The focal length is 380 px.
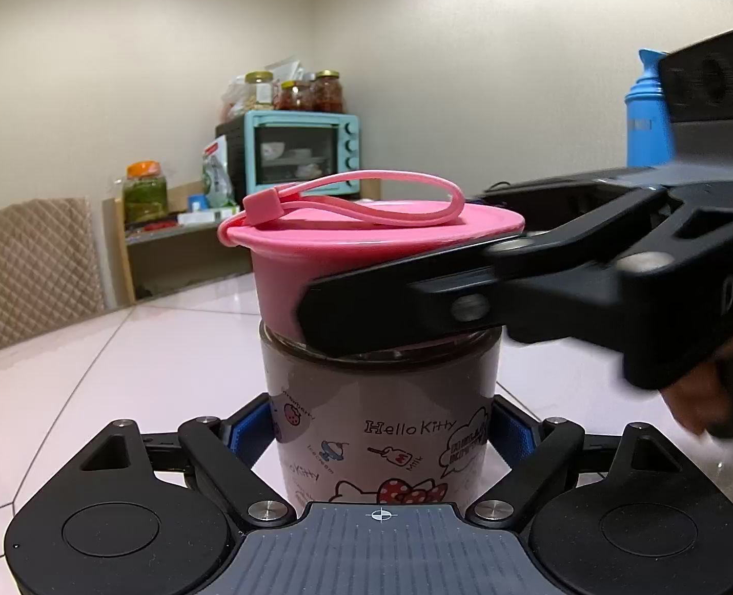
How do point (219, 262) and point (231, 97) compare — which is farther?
point (219, 262)

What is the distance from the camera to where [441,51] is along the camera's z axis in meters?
1.010

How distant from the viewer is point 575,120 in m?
0.810

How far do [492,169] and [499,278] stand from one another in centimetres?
106.7

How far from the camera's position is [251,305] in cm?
46.7

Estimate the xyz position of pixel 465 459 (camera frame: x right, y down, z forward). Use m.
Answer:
(0.029, 0.047, 0.102)

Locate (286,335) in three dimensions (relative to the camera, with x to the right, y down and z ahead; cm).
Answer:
(-2.0, 0.9, 9.5)

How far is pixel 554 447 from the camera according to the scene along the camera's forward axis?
0.074m

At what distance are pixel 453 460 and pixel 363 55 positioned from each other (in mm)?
1456

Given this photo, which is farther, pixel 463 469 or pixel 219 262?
pixel 219 262

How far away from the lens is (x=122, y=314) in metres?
0.449

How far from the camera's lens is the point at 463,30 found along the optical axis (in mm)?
938

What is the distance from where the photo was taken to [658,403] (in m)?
0.224

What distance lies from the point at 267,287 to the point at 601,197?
0.115m

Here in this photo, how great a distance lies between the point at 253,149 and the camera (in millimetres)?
1064

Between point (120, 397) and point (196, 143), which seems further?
point (196, 143)

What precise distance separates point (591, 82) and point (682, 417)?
98.2cm

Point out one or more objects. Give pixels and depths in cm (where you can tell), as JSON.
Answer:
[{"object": "strap", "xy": [359, 199]}, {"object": "pale pink table", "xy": [123, 363], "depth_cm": 31.3}, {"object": "Hello Kitty bottle", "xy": [380, 420], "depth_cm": 9.0}, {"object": "pink cap", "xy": [369, 256], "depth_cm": 8.4}, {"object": "blue thermos", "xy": [646, 123], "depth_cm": 34.5}]
